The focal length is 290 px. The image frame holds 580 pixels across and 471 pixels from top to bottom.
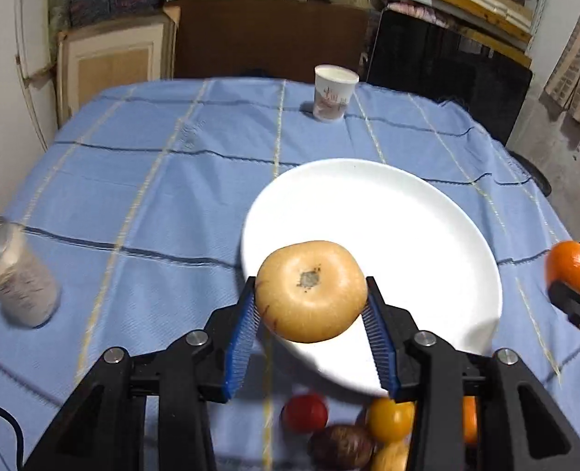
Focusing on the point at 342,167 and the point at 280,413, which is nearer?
the point at 280,413

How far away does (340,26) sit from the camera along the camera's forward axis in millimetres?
968

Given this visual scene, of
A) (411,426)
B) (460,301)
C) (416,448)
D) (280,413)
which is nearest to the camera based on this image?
(416,448)

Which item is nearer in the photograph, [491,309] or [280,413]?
[280,413]

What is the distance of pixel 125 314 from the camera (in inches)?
8.20

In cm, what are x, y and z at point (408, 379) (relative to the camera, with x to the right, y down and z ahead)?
(3.0, 3.8, 6.3)

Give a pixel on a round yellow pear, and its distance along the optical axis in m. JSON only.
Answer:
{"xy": [311, 292], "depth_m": 0.107}

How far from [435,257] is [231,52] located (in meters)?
1.17

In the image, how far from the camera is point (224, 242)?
0.27 meters

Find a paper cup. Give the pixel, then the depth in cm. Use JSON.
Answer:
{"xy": [334, 94], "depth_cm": 40.5}

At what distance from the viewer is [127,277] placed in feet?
0.75

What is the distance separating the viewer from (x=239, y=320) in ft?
0.29

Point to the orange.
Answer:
(570, 266)

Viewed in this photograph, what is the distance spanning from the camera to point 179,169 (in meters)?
0.33

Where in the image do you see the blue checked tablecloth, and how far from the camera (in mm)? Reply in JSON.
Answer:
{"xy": [152, 197], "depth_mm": 295}

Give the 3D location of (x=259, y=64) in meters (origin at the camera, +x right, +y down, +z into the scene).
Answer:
(-0.143, -0.735, 1.068)

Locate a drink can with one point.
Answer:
(13, 275)

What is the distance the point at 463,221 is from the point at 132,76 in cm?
130.0

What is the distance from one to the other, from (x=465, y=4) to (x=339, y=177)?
52.15 inches

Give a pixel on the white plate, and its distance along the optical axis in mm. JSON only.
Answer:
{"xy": [398, 215], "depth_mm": 309}

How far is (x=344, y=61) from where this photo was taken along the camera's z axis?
108.5 cm

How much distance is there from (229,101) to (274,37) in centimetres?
80.3

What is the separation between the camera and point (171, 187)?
30.8cm
